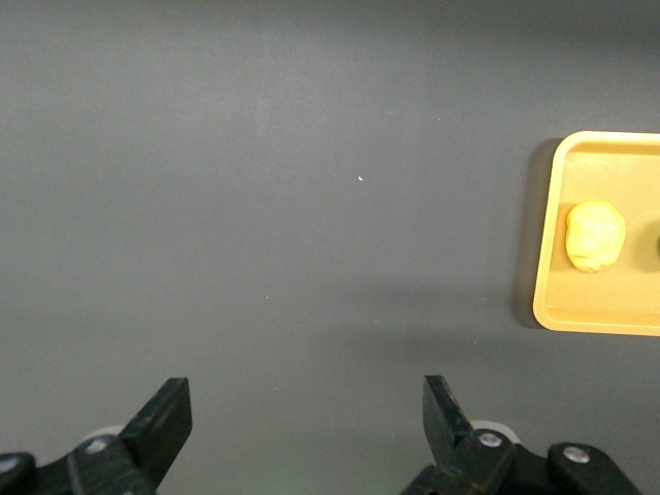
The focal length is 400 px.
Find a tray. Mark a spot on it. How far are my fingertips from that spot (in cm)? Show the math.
Where the fingertips would meet: at (308, 403), depth ~ 16.4 cm
Tray: at (613, 167), depth ~ 52.3 cm
Forward = object depth - fingertip depth = 52.3 - 16.4 = 35.9 cm
Right of the fingertips ~ 38.0 cm
Down from the fingertips ~ -17.4 cm
Straight-line distance = sqrt(forward**2 + right**2 + down**2) = sqrt(35.9**2 + 38.0**2 + (-17.4)**2) = 55.1 cm
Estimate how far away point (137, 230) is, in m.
0.57
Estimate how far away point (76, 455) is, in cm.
10.2
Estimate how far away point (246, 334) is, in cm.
59.7
